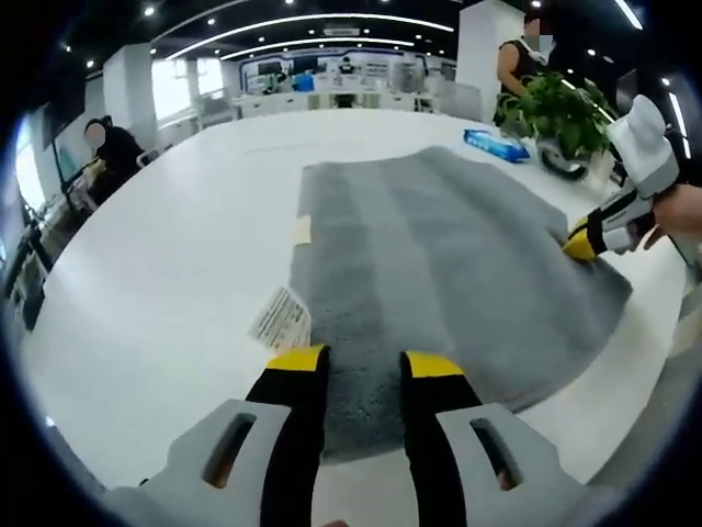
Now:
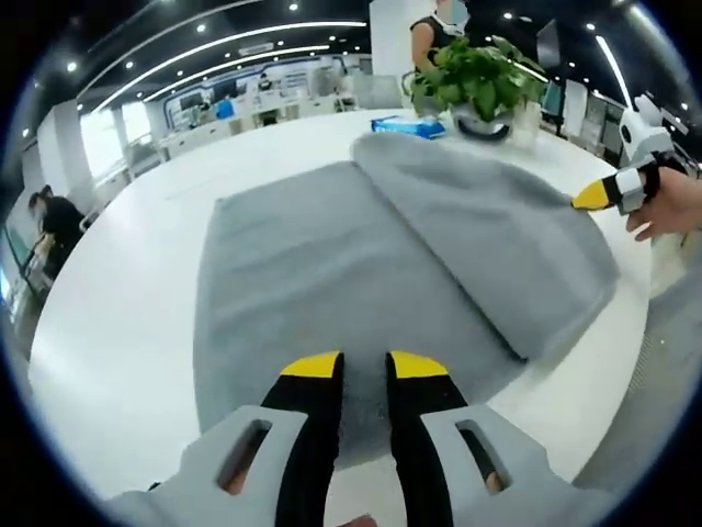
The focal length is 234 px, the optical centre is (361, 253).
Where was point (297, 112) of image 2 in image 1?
[377, 102]
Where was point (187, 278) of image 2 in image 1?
[294, 229]
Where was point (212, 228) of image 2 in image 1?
[319, 189]
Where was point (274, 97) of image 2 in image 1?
[356, 82]
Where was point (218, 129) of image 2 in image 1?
[296, 100]
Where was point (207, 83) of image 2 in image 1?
[287, 55]
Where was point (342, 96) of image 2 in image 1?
[422, 96]
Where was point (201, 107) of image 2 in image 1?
[278, 75]
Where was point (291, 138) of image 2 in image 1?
[384, 126]
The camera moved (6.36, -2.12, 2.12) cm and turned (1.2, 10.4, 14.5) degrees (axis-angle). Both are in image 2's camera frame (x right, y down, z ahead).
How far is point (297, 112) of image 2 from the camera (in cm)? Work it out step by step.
Match in image 1: (377, 102)
Lens distortion: too large to triangulate
Estimated depth ≈ 225.7 cm
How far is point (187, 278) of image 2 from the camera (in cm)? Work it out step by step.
Match in image 1: (294, 229)
Lens distortion: too large to triangulate
Estimated depth ≈ 17.6 cm
